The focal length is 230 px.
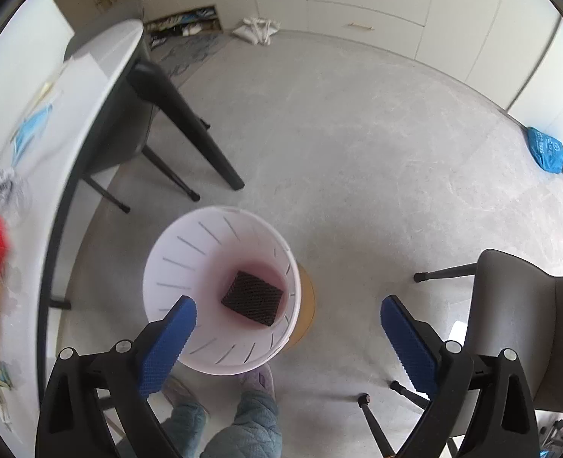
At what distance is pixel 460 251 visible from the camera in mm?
763

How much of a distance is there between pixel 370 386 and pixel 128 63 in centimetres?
107.2

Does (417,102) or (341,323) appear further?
(417,102)

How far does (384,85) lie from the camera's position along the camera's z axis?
1.067 metres

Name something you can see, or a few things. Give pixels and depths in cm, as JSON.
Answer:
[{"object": "white slotted bin", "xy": [220, 299], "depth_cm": 50.5}]

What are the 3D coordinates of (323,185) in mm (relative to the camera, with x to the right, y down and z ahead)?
(168, -173, 915)

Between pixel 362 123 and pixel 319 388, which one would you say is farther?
pixel 362 123

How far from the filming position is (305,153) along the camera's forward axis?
3.184 ft

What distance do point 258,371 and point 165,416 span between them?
0.558 m

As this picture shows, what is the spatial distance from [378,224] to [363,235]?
3.01 inches

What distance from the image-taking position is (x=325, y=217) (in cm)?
87.5

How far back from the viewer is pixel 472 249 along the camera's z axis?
757 millimetres

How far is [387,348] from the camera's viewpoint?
703 mm

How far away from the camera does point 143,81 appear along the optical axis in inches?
14.10

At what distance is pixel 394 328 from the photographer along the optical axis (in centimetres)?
9.0

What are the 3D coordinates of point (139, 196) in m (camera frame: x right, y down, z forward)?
(-0.719, -0.167, 1.015)

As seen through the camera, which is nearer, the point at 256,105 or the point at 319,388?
the point at 319,388

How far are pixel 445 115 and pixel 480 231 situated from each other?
2.262 feet
